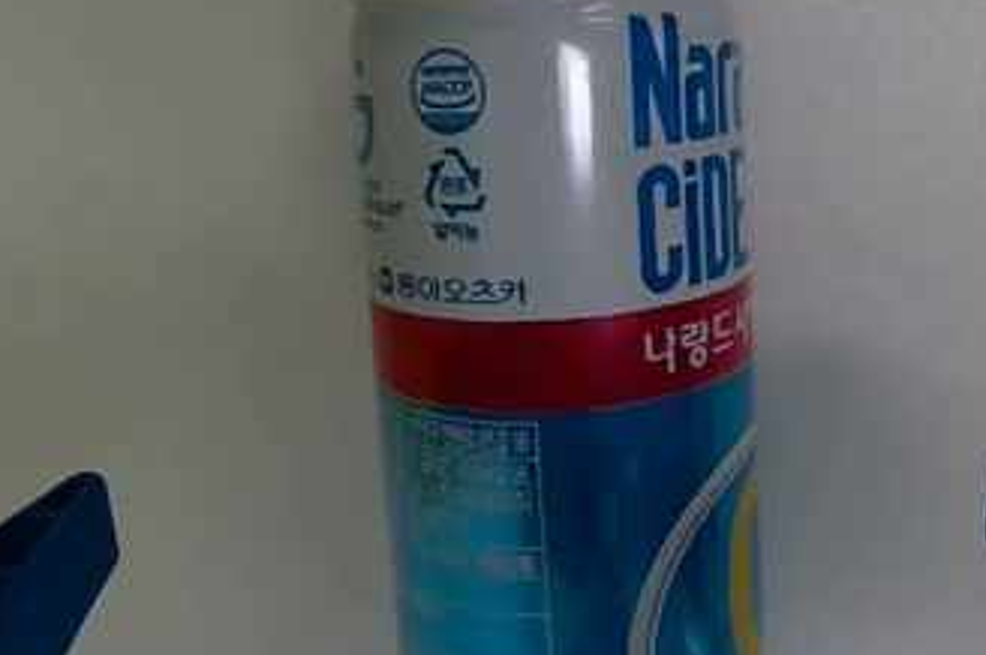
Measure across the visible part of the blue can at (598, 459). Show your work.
Real size ~ 4.9 cm
Endpoints: (383, 468), (756, 453)
Size in pixels = sqrt((756 - 383)**2 + (468 - 453)**2) = 373 px
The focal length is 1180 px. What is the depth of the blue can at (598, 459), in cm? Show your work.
Depth = focal length * real size / size in pixels = 1180 * 4.9 / 373 = 15.5 cm
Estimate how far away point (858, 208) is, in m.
0.181
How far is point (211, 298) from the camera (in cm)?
20.1
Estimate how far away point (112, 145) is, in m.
0.200
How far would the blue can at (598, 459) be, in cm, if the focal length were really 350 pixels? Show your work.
Depth = focal length * real size / size in pixels = 350 * 4.9 / 373 = 4.6 cm
